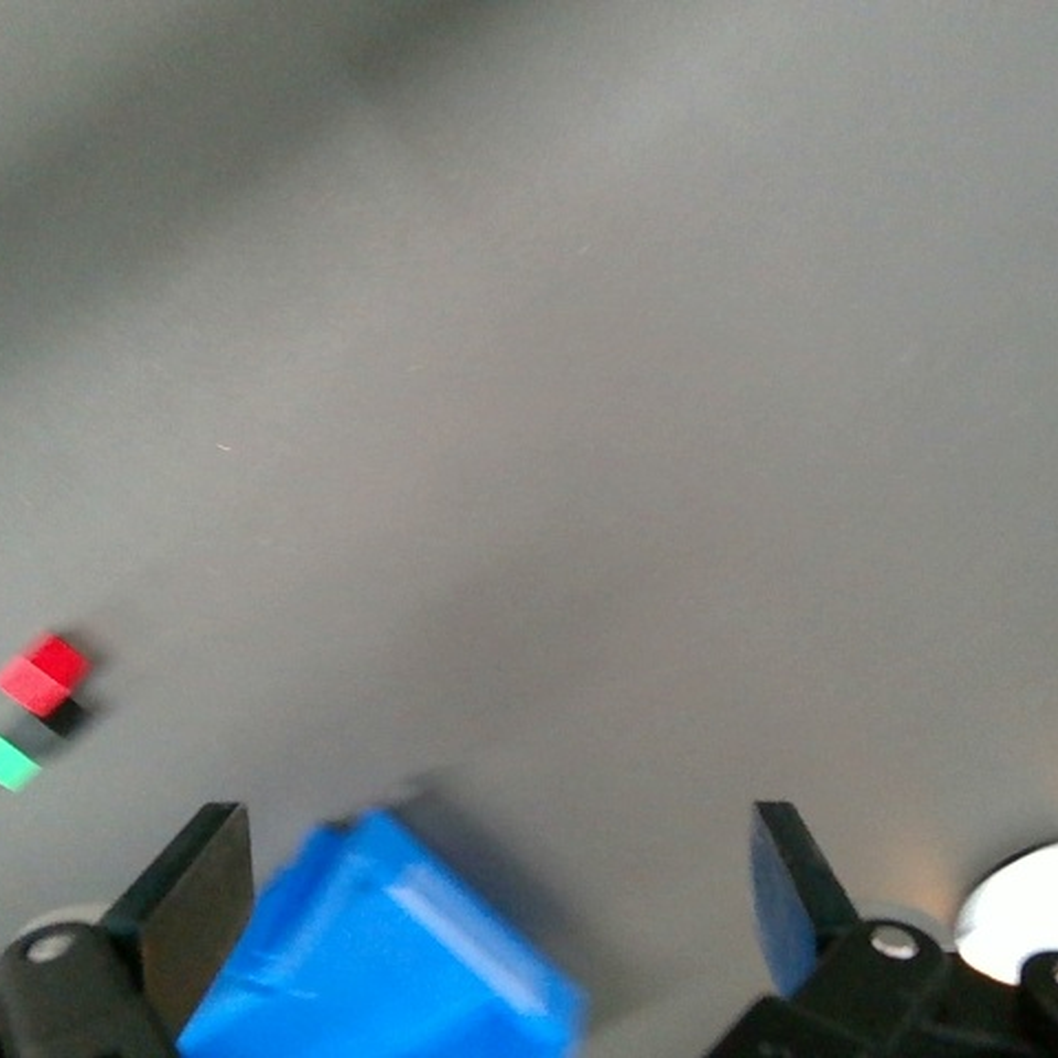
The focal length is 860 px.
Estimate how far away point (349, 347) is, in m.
0.54
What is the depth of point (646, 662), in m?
0.61
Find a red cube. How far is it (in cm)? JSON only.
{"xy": [40, 677], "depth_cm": 58.7}
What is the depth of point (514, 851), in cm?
65.7
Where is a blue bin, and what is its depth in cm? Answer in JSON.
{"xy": [369, 957], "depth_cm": 61.9}
